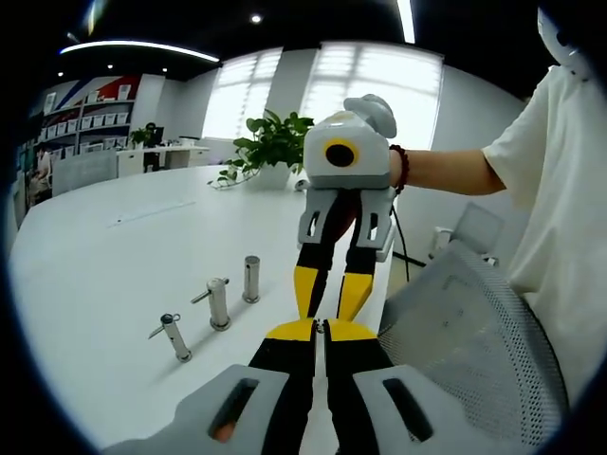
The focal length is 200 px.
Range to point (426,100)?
5.7ft

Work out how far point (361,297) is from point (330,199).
0.3ft

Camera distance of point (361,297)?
0.4ft

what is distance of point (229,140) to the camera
10.0ft

